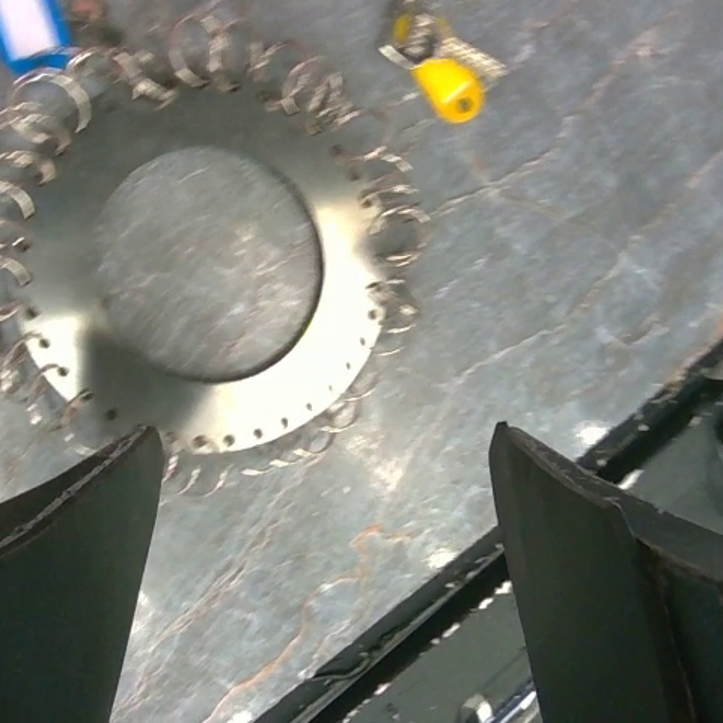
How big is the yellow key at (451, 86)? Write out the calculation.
Physical span: about 2.8 cm
Edges: (434, 58), (471, 118)
Apparent span = sqrt((471 - 434)^2 + (118 - 58)^2) = 70 px
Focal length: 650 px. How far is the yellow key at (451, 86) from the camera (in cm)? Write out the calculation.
Depth = focal length * physical span / apparent span = 650 * 2.8 / 70 = 26.0 cm
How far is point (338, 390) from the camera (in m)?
0.265
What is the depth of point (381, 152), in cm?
26.1
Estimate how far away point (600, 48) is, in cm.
29.1
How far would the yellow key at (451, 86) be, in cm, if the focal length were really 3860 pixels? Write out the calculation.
Depth = focal length * physical span / apparent span = 3860 * 2.8 / 70 = 154.4 cm
